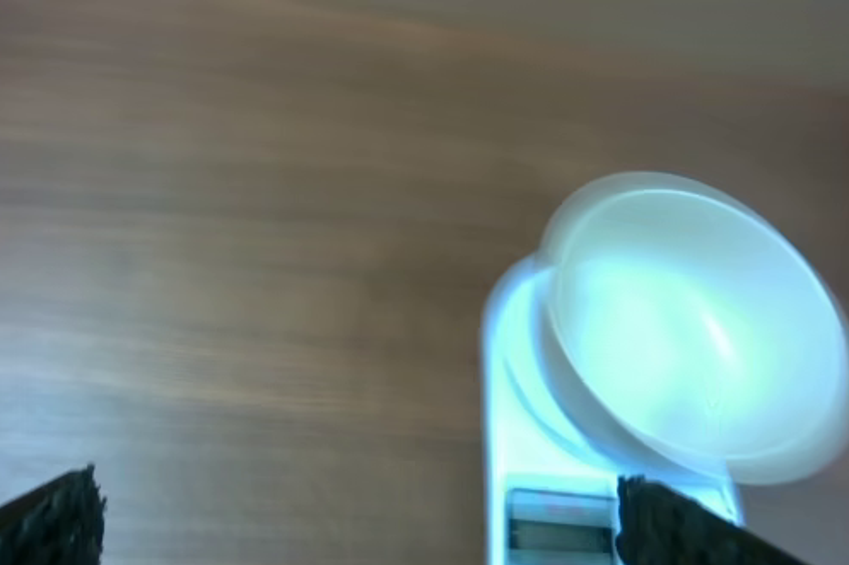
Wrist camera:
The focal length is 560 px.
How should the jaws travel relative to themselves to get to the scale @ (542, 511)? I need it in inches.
3.9 inches right, 6.7 inches down, 6.4 inches forward.
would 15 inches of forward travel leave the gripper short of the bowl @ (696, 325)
No.
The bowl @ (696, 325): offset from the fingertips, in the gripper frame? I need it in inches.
8.2 inches right, 3.6 inches down, 9.5 inches forward.
